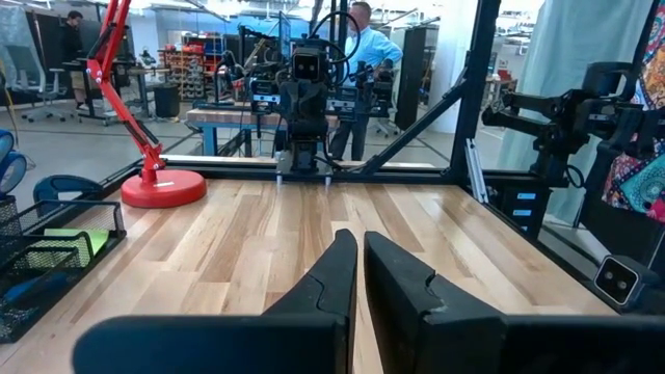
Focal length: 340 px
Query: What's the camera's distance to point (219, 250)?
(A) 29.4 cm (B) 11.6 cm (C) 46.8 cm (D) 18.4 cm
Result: (C)
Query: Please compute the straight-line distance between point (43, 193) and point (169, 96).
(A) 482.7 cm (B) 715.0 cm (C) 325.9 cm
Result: (A)
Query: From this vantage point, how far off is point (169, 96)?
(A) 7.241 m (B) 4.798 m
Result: (B)
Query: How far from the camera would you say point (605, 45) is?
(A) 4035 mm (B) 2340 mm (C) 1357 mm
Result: (B)
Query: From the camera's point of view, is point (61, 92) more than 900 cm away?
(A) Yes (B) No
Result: (B)
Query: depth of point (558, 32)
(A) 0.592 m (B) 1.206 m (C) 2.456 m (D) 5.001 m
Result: (C)
